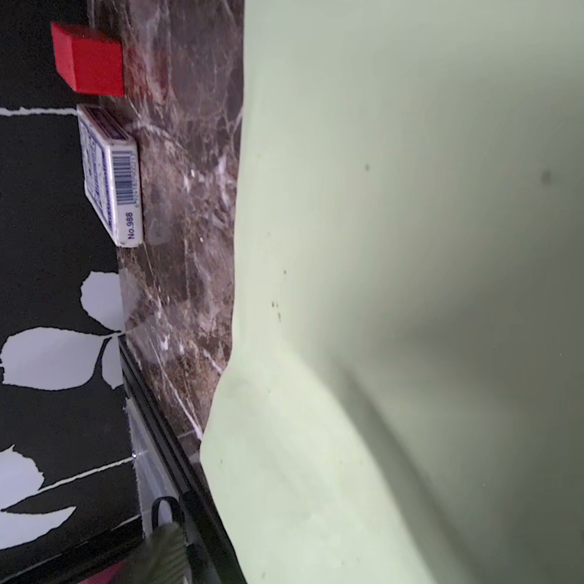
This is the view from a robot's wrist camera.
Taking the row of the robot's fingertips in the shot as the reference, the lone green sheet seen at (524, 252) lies above it.
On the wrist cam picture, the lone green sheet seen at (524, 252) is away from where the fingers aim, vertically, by 6.4 cm up.
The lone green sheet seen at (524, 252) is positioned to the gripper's right.
